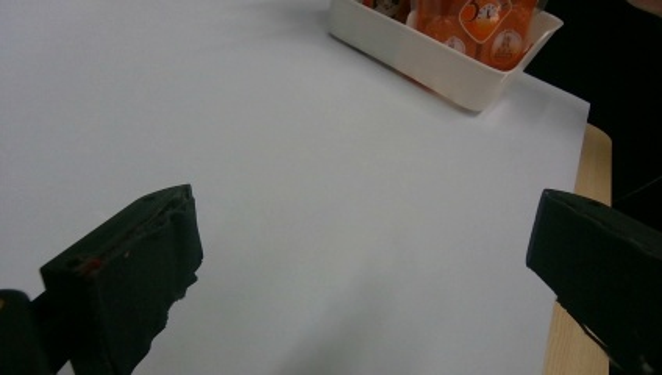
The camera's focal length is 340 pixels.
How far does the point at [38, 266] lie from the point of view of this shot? ~0.149 meters
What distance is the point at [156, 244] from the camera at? ~0.068 meters
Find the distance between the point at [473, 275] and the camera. ~0.207 meters
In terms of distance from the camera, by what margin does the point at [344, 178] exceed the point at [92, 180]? ~0.052 meters
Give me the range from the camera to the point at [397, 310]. ~0.179 meters
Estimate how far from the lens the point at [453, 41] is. ~0.342 meters
